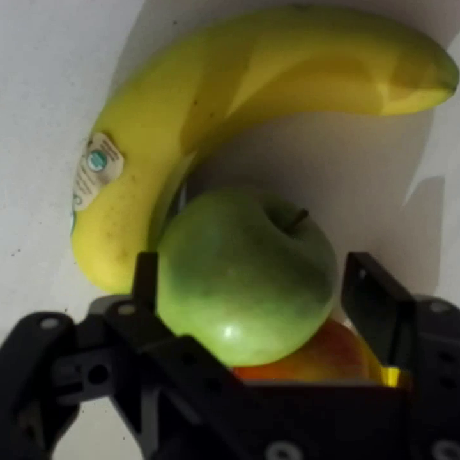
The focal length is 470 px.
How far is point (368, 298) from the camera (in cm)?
14.8
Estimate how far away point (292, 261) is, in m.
0.16
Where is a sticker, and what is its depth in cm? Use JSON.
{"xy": [99, 168], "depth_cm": 17.2}
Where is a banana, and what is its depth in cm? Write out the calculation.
Position in the image: (292, 59)
Edge pixels: (74, 213), (393, 21)
Apparent size = √((393 − 74)² + (213 − 21)²) = 372 px
Physical size ≈ 14.0 cm
Depth = focal length × physical size ÷ apparent size = 470 × 14.0 ÷ 372 = 17.7 cm
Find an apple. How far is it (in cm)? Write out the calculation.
Position in the image: (247, 269)
Edge pixels: (244, 365), (248, 189)
Apparent size = √((248 − 244)² + (365 − 189)²) = 176 px
Physical size ≈ 6.3 cm
Depth = focal length × physical size ÷ apparent size = 470 × 6.3 ÷ 176 = 16.8 cm
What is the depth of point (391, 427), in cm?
8.5
